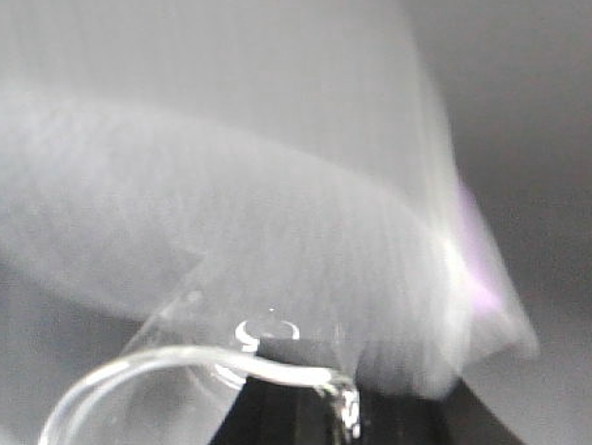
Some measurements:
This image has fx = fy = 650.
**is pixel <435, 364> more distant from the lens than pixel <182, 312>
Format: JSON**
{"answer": false}

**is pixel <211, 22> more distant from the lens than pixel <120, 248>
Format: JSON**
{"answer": true}

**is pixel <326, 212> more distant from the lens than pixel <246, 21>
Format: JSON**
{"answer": false}

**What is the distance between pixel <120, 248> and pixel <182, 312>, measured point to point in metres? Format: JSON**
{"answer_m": 0.057}

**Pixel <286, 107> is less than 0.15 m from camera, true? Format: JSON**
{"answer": false}

